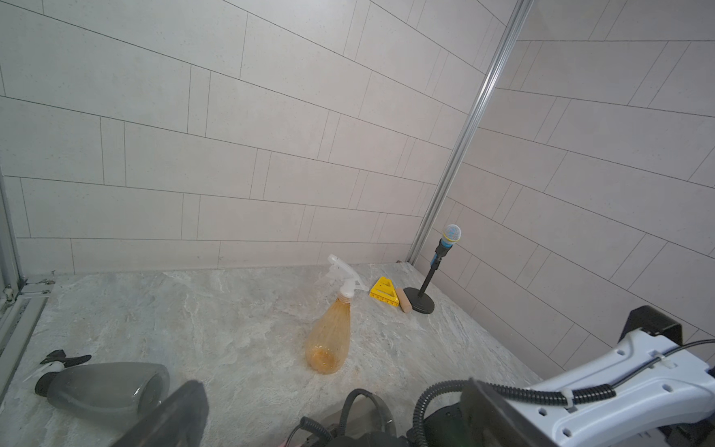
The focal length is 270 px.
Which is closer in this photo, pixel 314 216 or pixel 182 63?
pixel 182 63

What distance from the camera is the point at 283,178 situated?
741 mm

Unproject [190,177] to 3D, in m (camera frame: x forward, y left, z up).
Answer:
(0.617, 0.397, 0.102)

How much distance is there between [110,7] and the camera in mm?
455

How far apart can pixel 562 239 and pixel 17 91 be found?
123.8 cm

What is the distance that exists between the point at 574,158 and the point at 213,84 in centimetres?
94.3

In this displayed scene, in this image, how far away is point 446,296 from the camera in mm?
993

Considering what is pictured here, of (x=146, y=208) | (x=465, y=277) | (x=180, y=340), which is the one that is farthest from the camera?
(x=465, y=277)

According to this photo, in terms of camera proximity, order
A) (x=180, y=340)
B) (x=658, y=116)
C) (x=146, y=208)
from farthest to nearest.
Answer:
(x=658, y=116)
(x=146, y=208)
(x=180, y=340)

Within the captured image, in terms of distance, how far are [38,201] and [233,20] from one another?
51.1cm

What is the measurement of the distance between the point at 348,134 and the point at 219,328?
0.571m

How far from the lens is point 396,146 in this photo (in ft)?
2.931

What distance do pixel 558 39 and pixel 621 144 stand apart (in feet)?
1.132

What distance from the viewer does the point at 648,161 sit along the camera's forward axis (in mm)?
699

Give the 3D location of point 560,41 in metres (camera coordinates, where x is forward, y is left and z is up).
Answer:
(0.853, -0.576, 0.486)

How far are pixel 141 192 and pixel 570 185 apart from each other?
109.5 centimetres

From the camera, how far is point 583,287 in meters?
0.769

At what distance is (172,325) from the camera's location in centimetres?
50.7

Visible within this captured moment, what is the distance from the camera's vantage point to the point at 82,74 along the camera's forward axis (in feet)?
1.517

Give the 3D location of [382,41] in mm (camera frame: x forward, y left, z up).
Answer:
(724, -60, 438)

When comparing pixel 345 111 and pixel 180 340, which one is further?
pixel 345 111

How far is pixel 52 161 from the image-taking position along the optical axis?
47.8 cm
